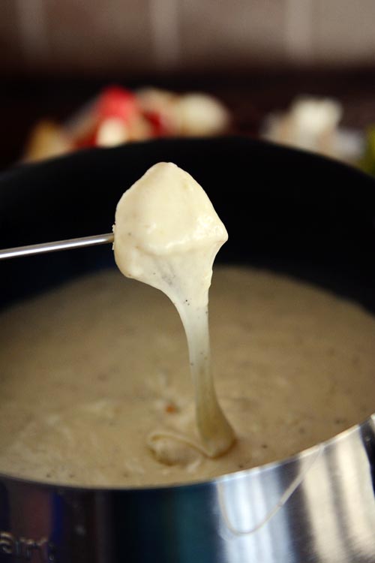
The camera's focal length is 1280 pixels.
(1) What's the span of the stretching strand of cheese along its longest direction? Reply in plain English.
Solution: The object referred to as the stretching strand of cheese is roughly 3.5 in long.
